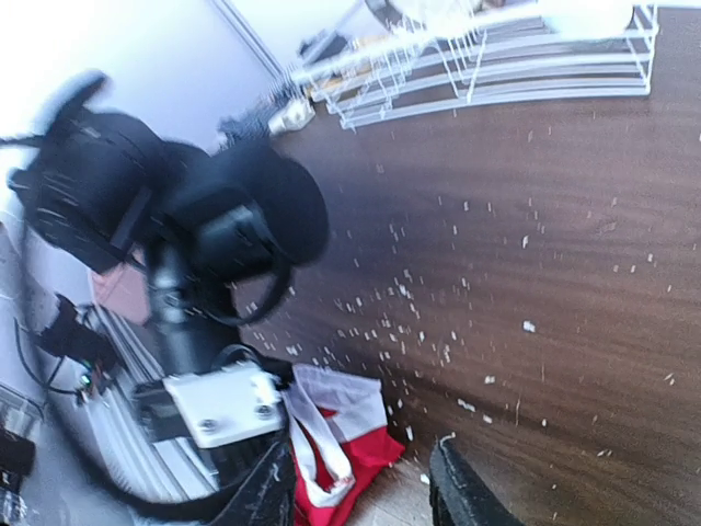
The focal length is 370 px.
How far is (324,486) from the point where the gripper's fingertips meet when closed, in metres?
0.135

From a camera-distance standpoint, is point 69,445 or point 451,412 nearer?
point 451,412

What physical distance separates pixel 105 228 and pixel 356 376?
7.73 inches

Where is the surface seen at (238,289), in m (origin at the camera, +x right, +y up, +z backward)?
(-0.133, -0.033, -0.405)

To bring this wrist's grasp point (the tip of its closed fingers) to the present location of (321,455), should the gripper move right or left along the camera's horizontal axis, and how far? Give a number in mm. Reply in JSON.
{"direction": "left", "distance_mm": 23}

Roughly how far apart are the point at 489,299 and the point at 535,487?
13.0 cm

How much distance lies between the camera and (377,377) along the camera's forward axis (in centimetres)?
25.9

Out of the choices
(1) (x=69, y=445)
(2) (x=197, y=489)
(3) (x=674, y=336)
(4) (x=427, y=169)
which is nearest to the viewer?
(3) (x=674, y=336)

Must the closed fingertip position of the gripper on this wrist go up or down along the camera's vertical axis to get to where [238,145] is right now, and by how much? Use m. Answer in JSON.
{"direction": "up", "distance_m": 0.116}

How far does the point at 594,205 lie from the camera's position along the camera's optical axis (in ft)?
0.790

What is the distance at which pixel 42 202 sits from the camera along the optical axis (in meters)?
0.143

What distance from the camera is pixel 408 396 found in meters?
0.239

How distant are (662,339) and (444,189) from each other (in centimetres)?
22.6

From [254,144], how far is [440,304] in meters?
0.171

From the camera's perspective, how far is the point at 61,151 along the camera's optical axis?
145 millimetres

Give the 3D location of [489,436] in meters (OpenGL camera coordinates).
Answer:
(0.079, -0.105, -0.195)

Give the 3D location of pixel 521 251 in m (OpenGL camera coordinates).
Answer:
(0.122, 0.007, -0.255)

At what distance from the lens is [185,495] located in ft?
0.898

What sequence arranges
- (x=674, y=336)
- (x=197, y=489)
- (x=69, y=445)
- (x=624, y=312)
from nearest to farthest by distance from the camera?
(x=674, y=336)
(x=624, y=312)
(x=197, y=489)
(x=69, y=445)

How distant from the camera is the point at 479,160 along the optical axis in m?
0.332

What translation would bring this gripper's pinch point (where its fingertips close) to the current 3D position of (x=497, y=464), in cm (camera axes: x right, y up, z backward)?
(8.1, -6.3, -9.1)

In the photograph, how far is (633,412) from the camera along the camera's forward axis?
0.156 meters

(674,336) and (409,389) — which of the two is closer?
(674,336)

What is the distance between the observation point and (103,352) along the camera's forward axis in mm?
486

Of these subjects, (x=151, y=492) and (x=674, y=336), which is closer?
(x=674, y=336)

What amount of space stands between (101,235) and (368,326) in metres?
0.202

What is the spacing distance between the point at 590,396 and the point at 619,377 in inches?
0.81
